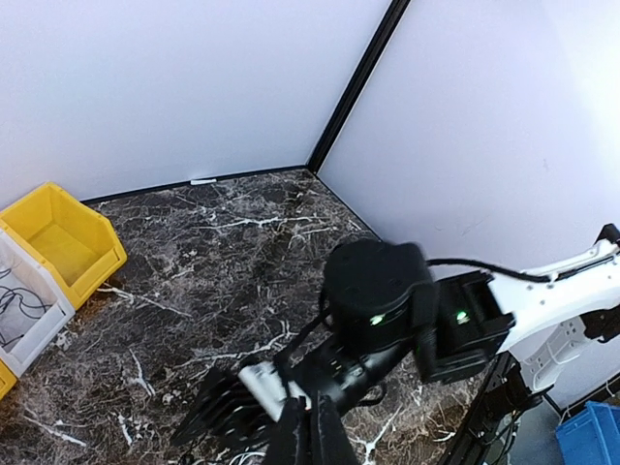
Prompt: What's the depth of the spot at pixel (233, 82) in this frame?
Response: Looks like 59.8 centimeters.

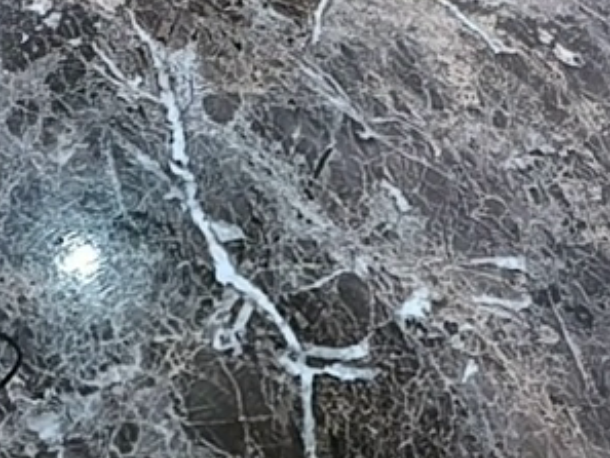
Prompt: What's the depth of the spot at pixel (420, 52) in this frame?
Response: Looks like 31.7 centimeters.

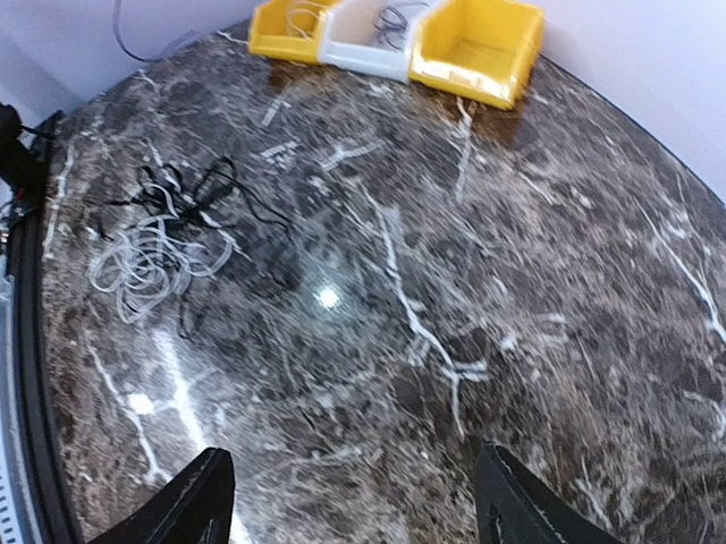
Prompt: What's the depth of the spot at pixel (332, 252) in this frame?
Response: Looks like 32.0 centimeters.

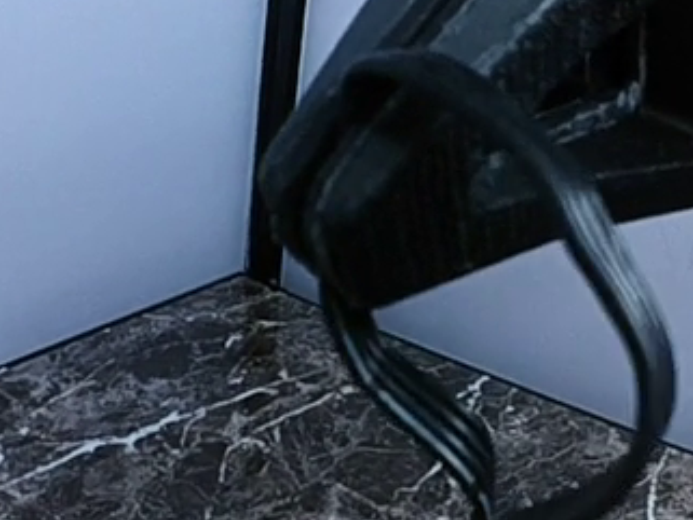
Prompt: What's the depth of the spot at pixel (586, 456) in this frame?
Response: Looks like 54.3 centimeters.

